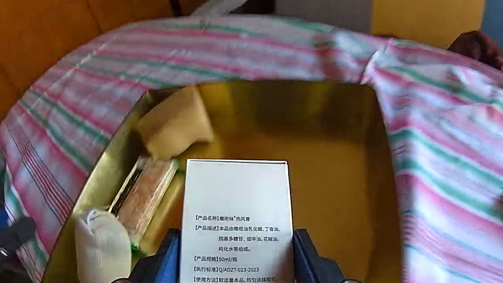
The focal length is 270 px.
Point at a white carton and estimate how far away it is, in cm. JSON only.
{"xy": [239, 259], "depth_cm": 10.7}
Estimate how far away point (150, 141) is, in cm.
27.5
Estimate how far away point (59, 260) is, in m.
0.194
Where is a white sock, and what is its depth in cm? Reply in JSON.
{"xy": [103, 258], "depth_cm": 17.5}
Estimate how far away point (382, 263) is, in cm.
17.3
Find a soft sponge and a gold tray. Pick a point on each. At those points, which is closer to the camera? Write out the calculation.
Soft sponge: at (175, 123), depth ≈ 27.8 cm
Gold tray: at (381, 138), depth ≈ 21.4 cm
Compare the depths: 21.4 < 27.8
Closer to the camera: gold tray
